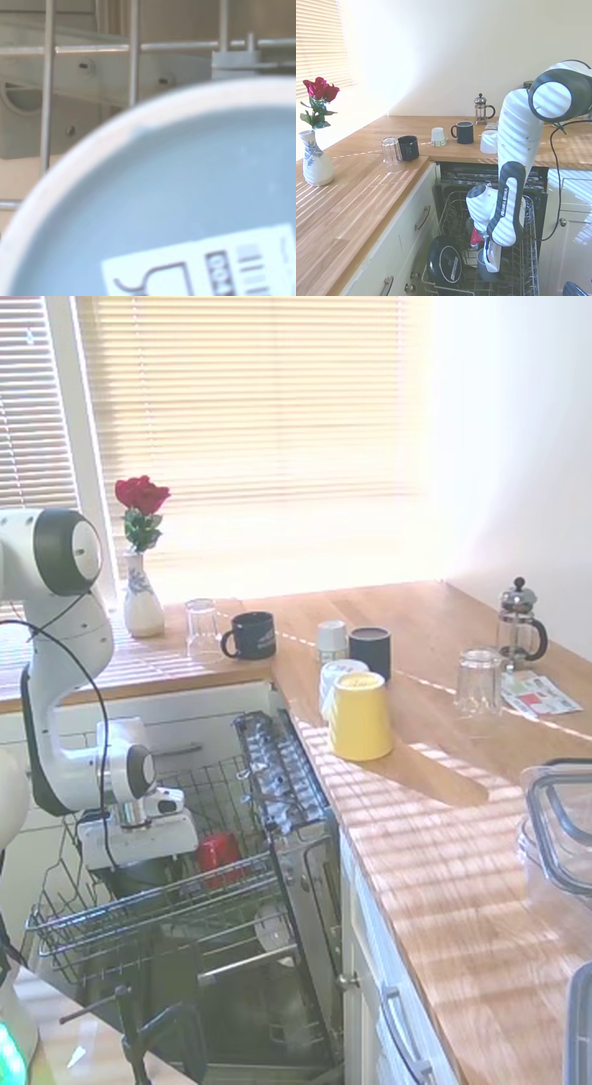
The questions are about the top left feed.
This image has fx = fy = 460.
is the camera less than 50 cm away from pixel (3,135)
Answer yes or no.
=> Yes
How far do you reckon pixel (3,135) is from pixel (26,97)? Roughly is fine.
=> About 3 cm
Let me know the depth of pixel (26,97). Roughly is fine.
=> About 30 cm
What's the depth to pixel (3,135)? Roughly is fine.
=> About 30 cm
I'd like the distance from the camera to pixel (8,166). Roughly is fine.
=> About 32 cm
